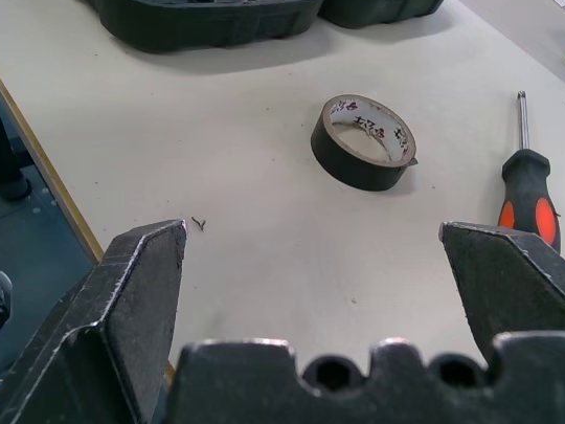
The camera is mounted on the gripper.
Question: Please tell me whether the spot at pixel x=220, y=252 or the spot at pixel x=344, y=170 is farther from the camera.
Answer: the spot at pixel x=344, y=170

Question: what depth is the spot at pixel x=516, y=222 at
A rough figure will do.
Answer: 7 in

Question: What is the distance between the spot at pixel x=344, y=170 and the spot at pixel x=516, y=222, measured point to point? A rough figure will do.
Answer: 3 in

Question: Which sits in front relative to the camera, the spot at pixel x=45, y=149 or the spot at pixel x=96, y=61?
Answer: the spot at pixel x=45, y=149

